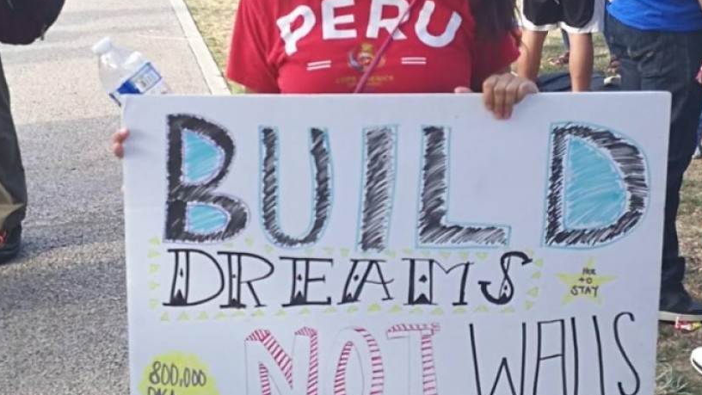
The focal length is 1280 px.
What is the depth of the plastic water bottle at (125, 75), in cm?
229.9
